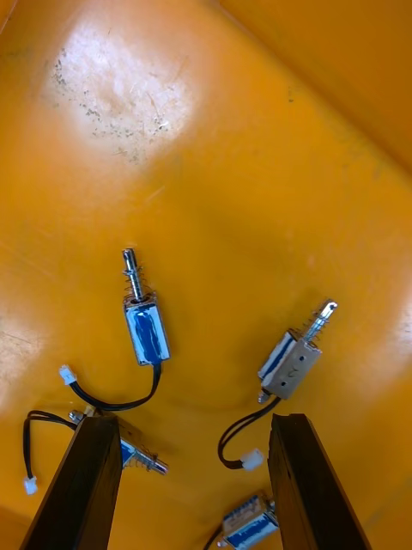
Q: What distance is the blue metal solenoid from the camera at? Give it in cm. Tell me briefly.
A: Close to 15.1 centimetres.
